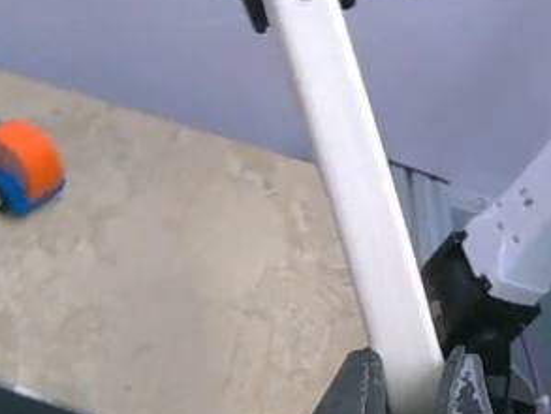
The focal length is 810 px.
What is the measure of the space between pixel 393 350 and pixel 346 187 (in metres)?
0.029

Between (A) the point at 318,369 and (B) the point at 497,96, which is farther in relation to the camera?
(B) the point at 497,96

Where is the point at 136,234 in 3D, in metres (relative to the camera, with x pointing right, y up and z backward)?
(-0.110, -0.023, -0.713)

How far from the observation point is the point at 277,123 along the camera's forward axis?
2.819 ft

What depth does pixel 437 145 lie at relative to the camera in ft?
2.871

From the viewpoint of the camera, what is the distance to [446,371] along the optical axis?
0.409 feet

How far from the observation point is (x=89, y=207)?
72.0 cm

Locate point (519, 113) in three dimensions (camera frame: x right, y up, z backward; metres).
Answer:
(0.260, 0.100, -0.834)

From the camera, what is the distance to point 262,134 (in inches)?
34.22

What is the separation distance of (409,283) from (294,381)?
52.4 cm

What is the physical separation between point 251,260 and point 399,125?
243mm

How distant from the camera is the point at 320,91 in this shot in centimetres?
14.5

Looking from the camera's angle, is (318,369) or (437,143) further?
(437,143)

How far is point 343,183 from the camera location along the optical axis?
141mm

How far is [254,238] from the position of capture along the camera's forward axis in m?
0.750

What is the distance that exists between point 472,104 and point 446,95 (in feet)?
0.100

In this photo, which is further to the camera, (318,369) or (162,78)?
(162,78)

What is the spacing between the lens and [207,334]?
2.152 feet

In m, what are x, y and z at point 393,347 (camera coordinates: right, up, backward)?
(0.020, -0.023, -0.133)

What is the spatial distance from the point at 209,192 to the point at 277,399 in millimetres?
229

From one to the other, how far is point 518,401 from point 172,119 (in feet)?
1.466
